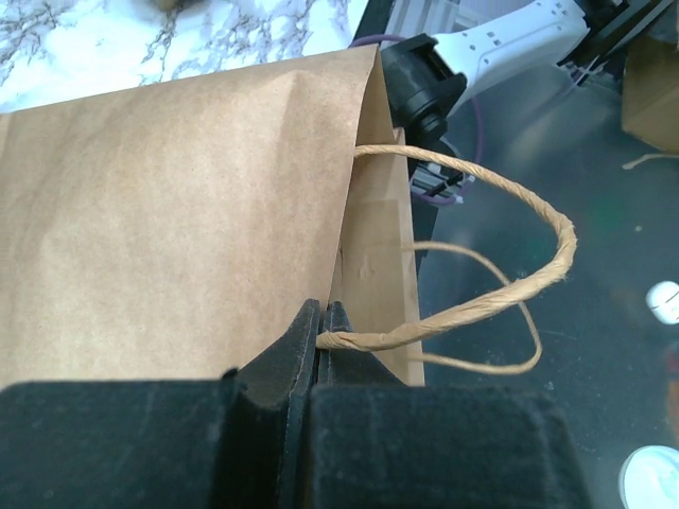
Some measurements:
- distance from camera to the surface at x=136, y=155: 22.0 cm
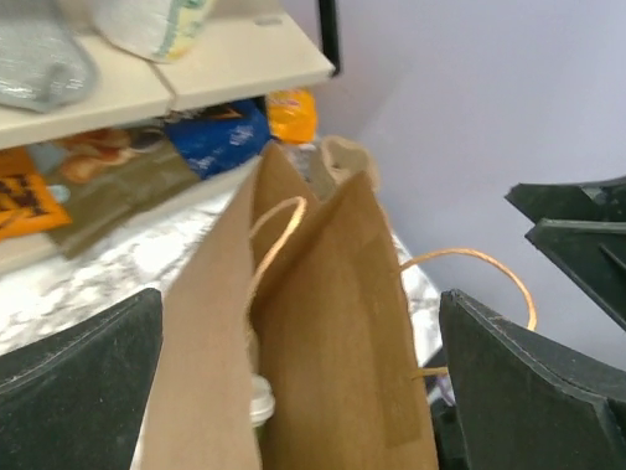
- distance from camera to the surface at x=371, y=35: 79.8 cm
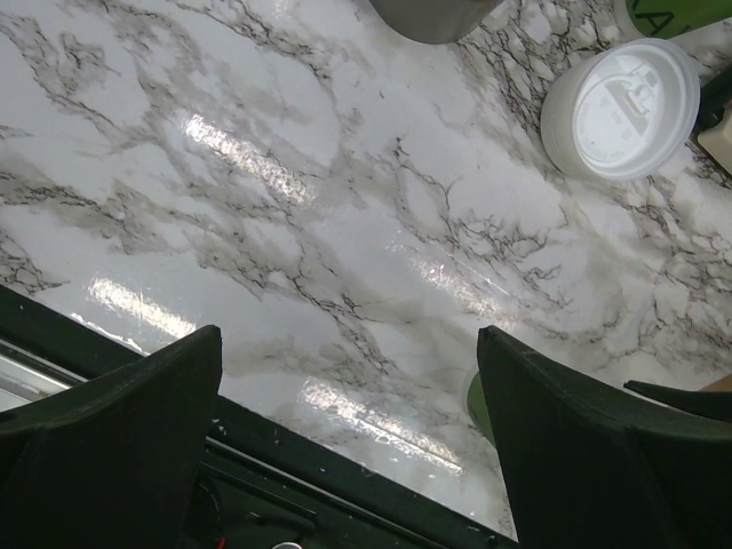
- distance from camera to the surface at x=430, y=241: 33.8 cm
